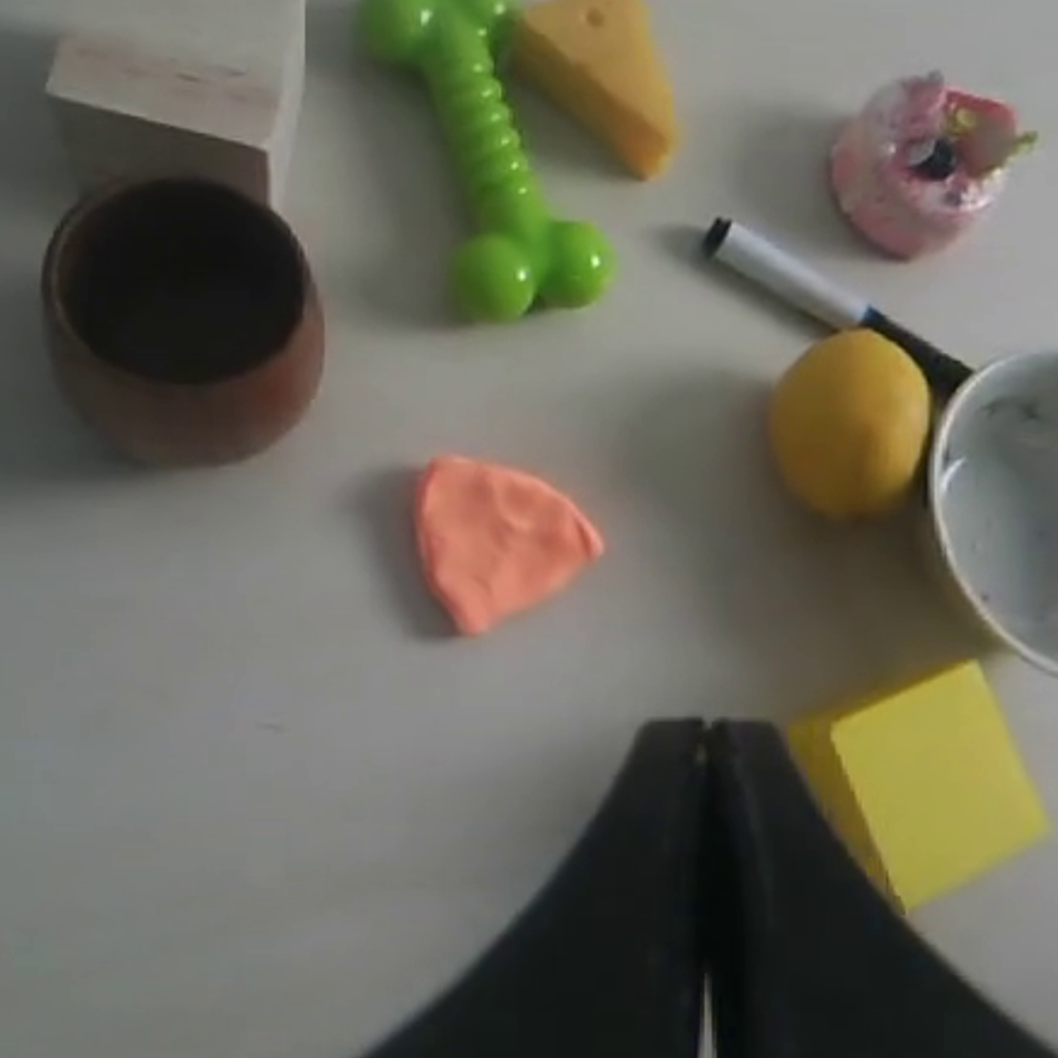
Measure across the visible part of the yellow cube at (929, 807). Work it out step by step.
Real span ≈ 6.2 cm
Edge pixels: (880, 696), (963, 882)
Apparent span = √((963 - 880)² + (882 - 696)²) = 204 px
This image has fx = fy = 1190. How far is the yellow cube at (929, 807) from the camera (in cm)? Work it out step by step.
Distance = focal length × real span / apparent span = 1190 × 6.2 / 204 = 36.2 cm
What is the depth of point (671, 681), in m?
0.421
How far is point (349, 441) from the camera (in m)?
0.404
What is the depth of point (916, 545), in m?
0.461
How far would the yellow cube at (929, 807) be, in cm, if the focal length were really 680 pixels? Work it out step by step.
Distance = focal length × real span / apparent span = 680 × 6.2 / 204 = 20.7 cm
